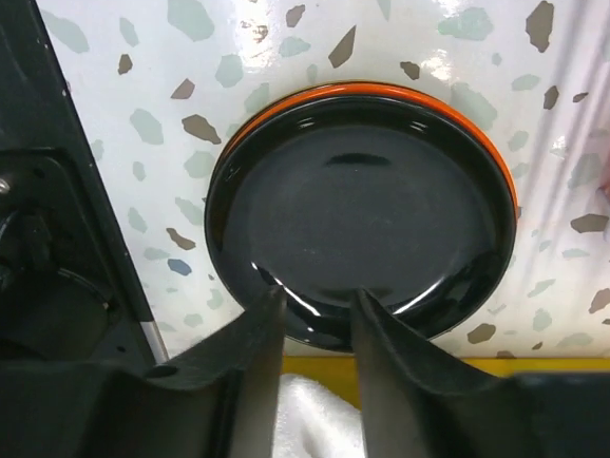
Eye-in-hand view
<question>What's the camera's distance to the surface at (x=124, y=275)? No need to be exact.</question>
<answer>roughly 27 centimetres</answer>
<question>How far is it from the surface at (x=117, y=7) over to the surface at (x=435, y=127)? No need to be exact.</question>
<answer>roughly 14 centimetres</answer>
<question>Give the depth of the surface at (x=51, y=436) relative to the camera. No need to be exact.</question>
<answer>roughly 3 centimetres</answer>
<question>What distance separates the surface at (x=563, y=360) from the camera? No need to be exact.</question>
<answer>roughly 28 centimetres</answer>
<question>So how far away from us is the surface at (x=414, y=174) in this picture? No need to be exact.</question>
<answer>roughly 19 centimetres</answer>
